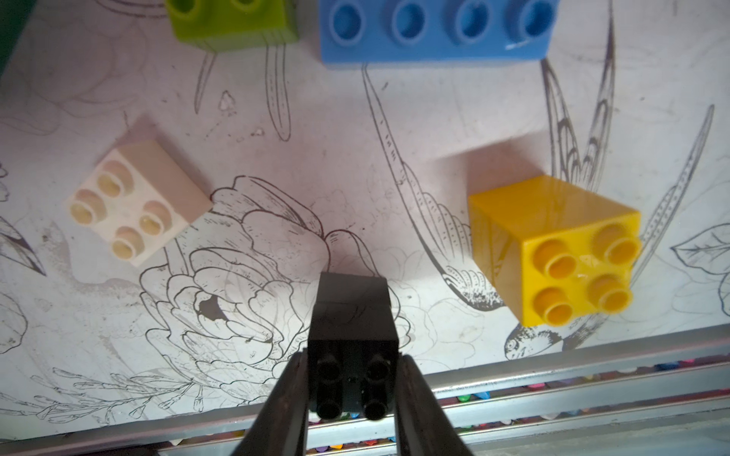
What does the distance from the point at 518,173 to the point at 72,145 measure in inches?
7.00

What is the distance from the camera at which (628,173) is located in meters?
0.10

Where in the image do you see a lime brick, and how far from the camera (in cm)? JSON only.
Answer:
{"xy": [233, 20], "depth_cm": 6.8}

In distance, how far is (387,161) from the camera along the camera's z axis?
0.10 meters

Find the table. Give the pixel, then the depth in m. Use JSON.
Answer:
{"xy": [316, 158], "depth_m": 0.102}

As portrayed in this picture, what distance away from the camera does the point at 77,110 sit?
0.10 metres

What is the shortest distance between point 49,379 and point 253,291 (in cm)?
14.9

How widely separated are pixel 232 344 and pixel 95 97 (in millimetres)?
119

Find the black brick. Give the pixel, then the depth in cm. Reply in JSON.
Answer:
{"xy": [352, 315], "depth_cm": 9.7}

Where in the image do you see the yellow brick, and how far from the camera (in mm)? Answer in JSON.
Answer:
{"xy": [553, 252], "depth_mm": 71}

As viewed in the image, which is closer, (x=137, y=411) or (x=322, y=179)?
(x=322, y=179)

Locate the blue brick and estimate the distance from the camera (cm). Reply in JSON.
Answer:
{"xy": [430, 32], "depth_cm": 6.8}

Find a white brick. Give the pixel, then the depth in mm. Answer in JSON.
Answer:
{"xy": [134, 201], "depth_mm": 88}

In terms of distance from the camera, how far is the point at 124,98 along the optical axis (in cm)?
9.4

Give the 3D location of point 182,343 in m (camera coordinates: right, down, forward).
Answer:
(-0.095, 0.062, 0.142)

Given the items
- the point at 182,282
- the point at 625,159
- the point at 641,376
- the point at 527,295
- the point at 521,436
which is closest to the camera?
the point at 527,295

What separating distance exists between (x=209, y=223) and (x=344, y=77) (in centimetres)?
8.1

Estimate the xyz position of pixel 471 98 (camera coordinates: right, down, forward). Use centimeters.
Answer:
(4.3, -4.3, 9.3)

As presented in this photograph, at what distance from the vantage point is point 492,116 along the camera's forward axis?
0.10 meters

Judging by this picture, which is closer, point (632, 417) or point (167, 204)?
point (167, 204)

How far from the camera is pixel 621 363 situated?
0.469 ft

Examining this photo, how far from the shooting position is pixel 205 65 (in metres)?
0.09

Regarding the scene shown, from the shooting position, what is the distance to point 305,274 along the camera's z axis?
12.3 cm
